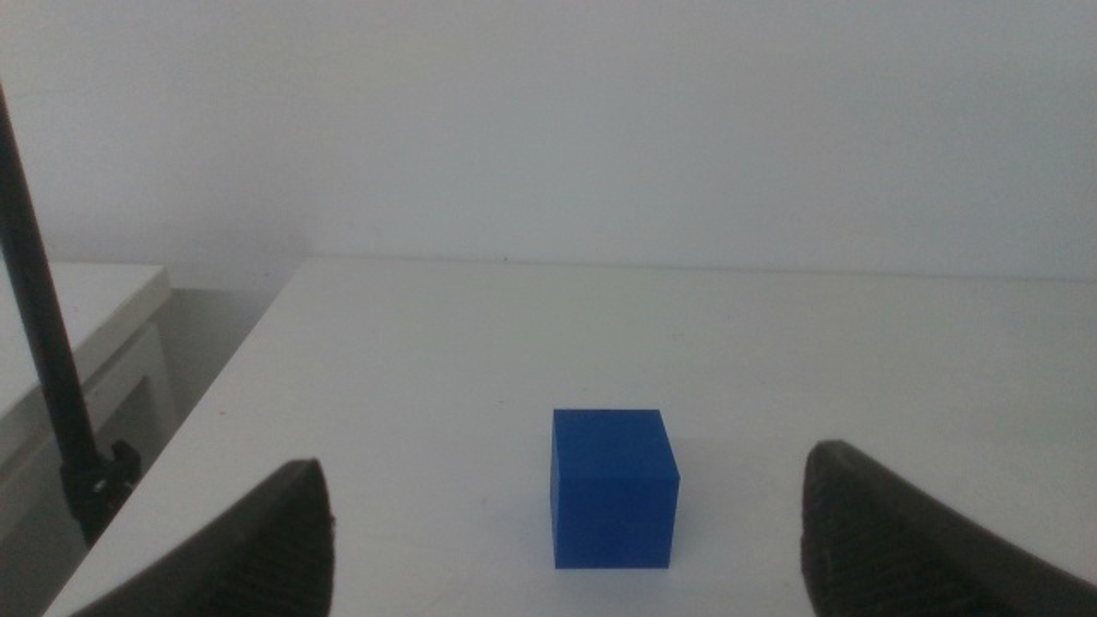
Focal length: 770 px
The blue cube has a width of 53 mm.
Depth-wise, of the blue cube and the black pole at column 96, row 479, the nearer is the blue cube.
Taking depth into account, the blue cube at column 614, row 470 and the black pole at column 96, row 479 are 352 mm apart.
